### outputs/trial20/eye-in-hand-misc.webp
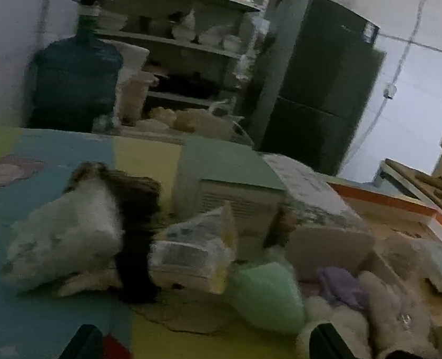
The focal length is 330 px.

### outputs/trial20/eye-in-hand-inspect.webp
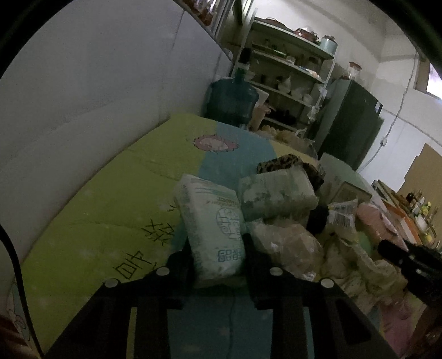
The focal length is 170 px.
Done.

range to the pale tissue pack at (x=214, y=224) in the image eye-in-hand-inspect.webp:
0.10 m
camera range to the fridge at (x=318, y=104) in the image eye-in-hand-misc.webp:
2.03 m
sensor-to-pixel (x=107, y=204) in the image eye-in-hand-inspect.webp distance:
0.14 m
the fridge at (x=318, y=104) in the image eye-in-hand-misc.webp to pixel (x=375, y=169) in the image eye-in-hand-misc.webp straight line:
0.59 m
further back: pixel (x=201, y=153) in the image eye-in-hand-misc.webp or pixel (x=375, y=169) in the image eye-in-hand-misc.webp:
pixel (x=375, y=169) in the image eye-in-hand-misc.webp
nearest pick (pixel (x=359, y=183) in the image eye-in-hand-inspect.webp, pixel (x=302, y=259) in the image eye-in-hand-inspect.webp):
pixel (x=302, y=259) in the image eye-in-hand-inspect.webp
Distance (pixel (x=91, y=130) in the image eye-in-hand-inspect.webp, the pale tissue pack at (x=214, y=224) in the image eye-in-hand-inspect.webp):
0.18 m
